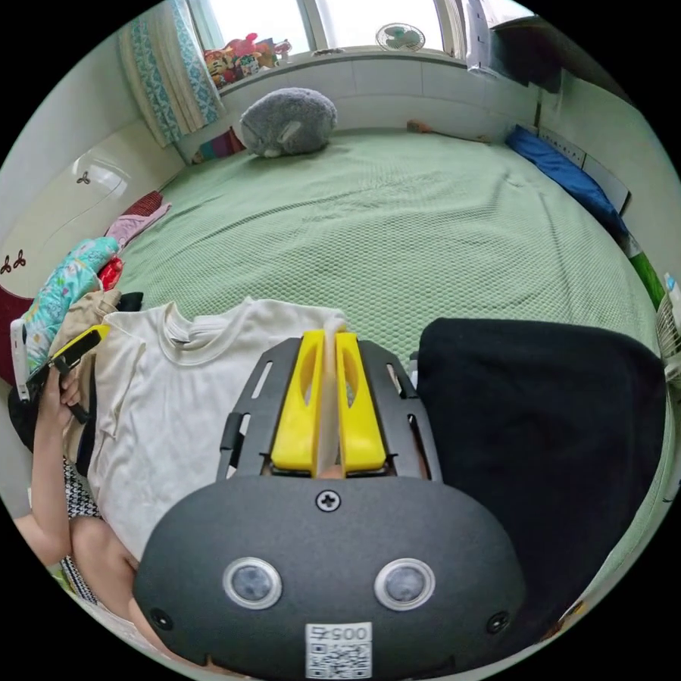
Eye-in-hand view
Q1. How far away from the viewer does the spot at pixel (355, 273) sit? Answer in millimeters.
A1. 293 millimeters

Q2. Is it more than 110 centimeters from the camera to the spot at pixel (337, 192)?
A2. No

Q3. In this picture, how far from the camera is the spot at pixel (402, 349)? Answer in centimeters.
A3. 22.7 centimeters

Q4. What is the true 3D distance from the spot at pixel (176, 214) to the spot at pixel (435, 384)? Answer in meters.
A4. 1.015 meters

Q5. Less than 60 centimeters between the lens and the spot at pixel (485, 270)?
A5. Yes

